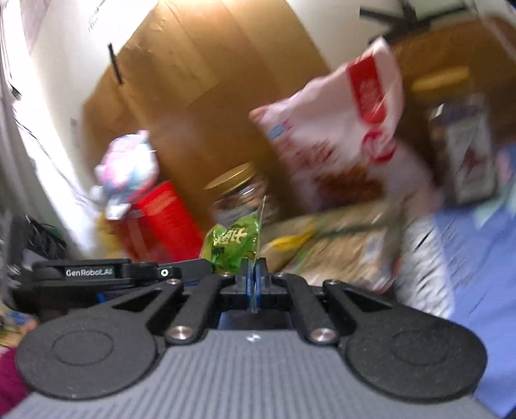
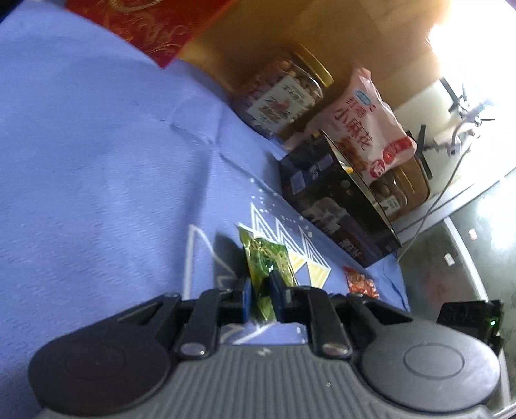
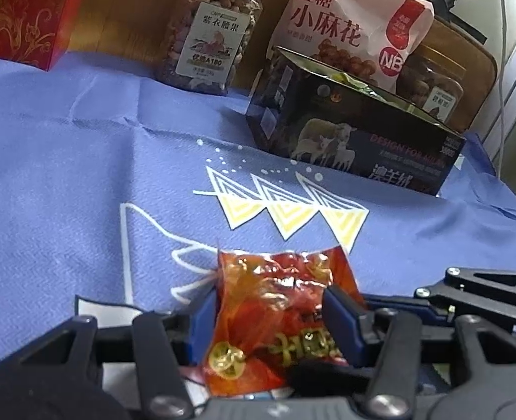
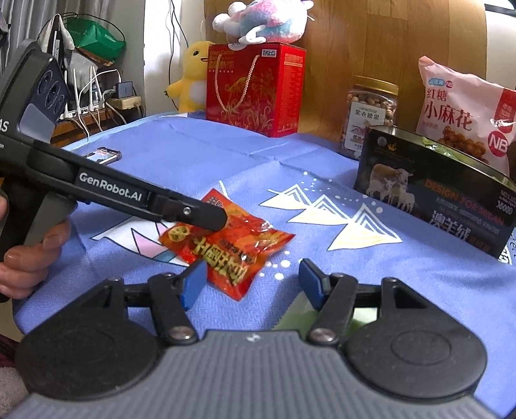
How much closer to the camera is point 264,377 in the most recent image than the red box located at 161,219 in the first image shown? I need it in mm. 429
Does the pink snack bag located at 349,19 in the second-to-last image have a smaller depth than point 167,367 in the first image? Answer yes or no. no
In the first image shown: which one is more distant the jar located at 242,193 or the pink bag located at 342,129 jar
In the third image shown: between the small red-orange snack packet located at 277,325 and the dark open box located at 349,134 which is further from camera dark open box
